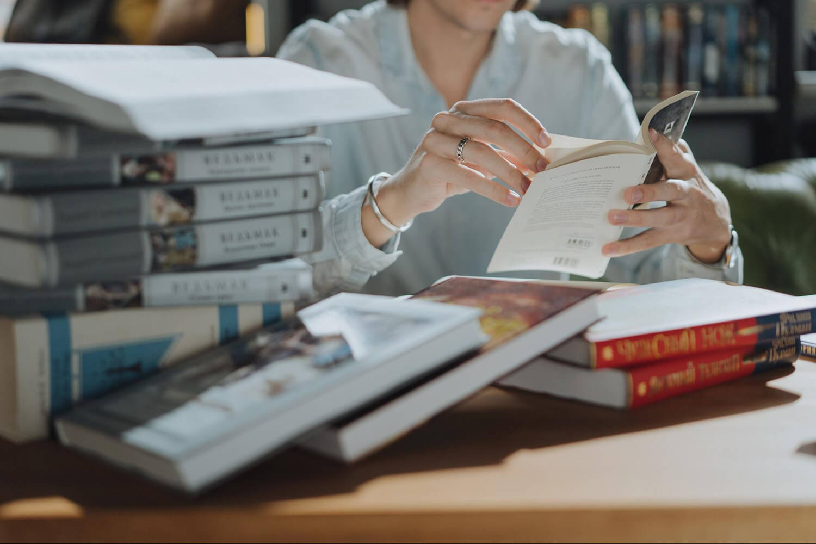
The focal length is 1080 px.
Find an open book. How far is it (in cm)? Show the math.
Location: (585, 197)
Opposite edges: (489, 271), (690, 91)
Span in pixels = sqrt((690 - 489)^2 + (271 - 91)^2) = 270 px
True span ≈ 18.4 cm
Distance = focal length * true span / span in pixels = 1080 * 18.4 / 270 = 73.6 cm
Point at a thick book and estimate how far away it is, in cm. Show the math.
Location: (269, 388)
Opposite edges: (73, 447), (477, 313)
Span in pixels = sqrt((477 - 73)^2 + (447 - 313)^2) = 426 px
True span ≈ 21.5 cm
Distance = focal length * true span / span in pixels = 1080 * 21.5 / 426 = 54.5 cm
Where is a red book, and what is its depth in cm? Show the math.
Location: (651, 376)
Opposite edges: (499, 383), (798, 356)
Span in pixels = sqrt((798 - 499)^2 + (383 - 356)^2) = 300 px
True span ≈ 17.5 cm
Distance = focal length * true span / span in pixels = 1080 * 17.5 / 300 = 63.0 cm
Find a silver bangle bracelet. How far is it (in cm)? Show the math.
Location: (377, 207)
Opposite edges: (370, 177), (396, 233)
Span in pixels = sqrt((396 - 370)^2 + (233 - 177)^2) = 62 px
True span ≈ 5.3 cm
Distance = focal length * true span / span in pixels = 1080 * 5.3 / 62 = 92.3 cm
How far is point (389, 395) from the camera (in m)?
0.553
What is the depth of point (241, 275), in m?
0.617
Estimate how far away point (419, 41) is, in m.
1.241
